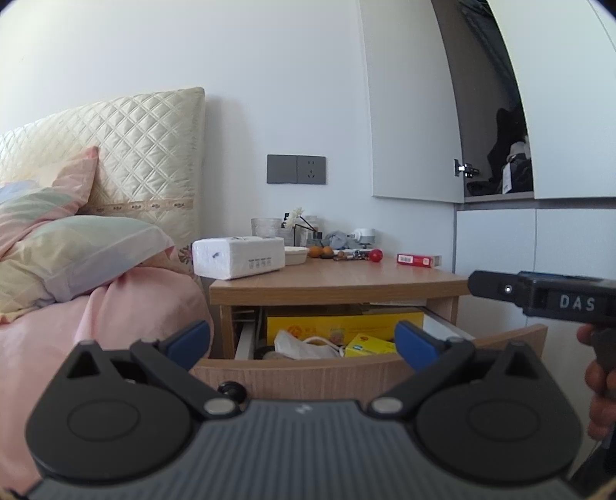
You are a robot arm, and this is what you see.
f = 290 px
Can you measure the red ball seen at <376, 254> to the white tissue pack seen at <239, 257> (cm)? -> Best guess: 33.1 cm.
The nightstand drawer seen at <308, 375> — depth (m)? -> Roughly 0.204 m.
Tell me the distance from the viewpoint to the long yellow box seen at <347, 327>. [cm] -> I'd say 43.0 cm.
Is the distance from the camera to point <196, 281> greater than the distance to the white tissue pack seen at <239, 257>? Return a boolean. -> true
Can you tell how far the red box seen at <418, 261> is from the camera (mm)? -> It's roughly 542 mm from the lens.
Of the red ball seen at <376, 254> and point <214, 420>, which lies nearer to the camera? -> Point <214, 420> is closer to the camera.
